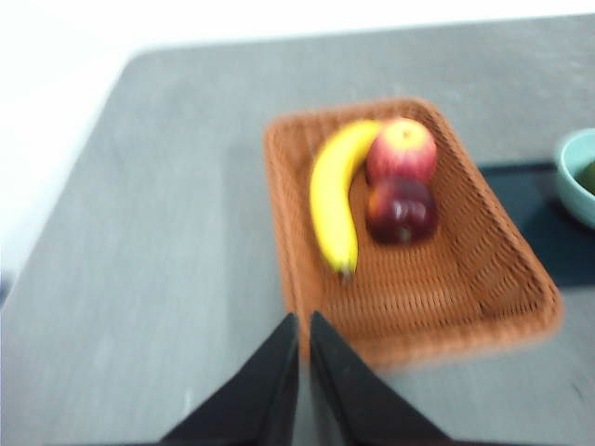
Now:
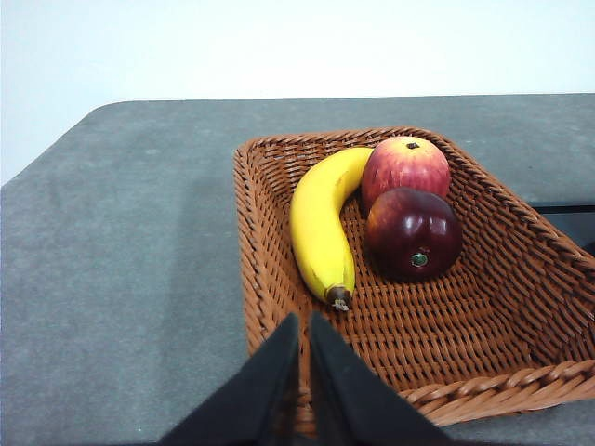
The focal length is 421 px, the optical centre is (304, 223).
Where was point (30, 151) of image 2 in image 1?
[75, 98]
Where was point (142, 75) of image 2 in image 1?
[166, 23]
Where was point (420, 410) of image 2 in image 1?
[388, 353]
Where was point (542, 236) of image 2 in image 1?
[494, 221]
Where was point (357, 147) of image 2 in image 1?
[365, 121]
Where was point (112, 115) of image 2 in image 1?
[146, 67]
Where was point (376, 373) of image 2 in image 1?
[370, 316]
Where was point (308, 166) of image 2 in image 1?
[324, 140]
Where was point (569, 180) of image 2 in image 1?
[552, 133]
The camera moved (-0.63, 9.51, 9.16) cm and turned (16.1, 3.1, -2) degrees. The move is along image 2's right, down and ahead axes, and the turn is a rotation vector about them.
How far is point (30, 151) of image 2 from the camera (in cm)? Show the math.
In image 1: (75, 98)
Lens distortion: small
Corrected for the turn = (75, 98) rotated by (-16.1, -3.1, 2) degrees = (58, 210)
Disparity in y = 210 - 151 = 59 px
Pixels from centre = 210 - 223 = -13 px
Depth = (focal length · move down - pixels from centre · move ahead) / disparity = (421 · 9.51 - (-13) · 9.16) / 59 = (4003.71 - (-119.08)) / 59 = 4122.79 / 59 = 69.9 cm
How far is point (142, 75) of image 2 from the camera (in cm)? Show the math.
In image 1: (166, 23)
Lens distortion: small
Corrected for the turn = (166, 23) rotated by (-16.1, -3.1, 2) degrees = (158, 147)
Disparity in y = 147 - 75 = 72 px
Pixels from centre = 147 - 223 = -76 px
Depth = (focal length · move down - pixels from centre · move ahead) / disparity = (421 · 9.51 - (-76) · 9.16) / 72 = (4003.71 - (-696.16)) / 72 = 4699.87 / 72 = 65.3 cm
